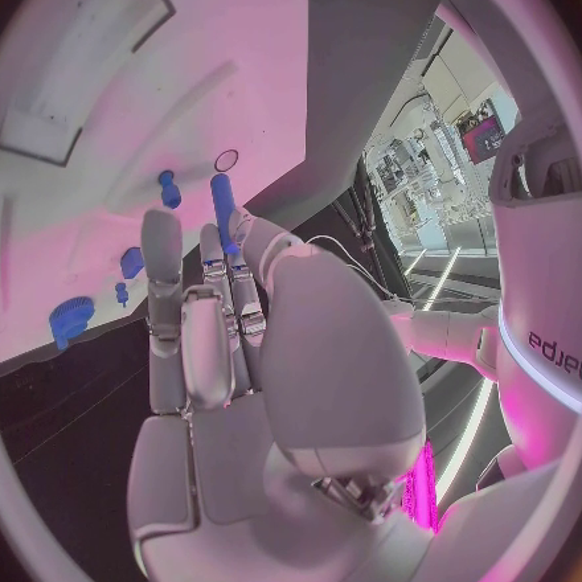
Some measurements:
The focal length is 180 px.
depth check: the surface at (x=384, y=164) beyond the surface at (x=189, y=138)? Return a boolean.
True
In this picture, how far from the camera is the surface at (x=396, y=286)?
1.48 metres.
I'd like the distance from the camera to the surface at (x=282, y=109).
0.12 metres.
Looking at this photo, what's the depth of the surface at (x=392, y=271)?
1.47 metres.
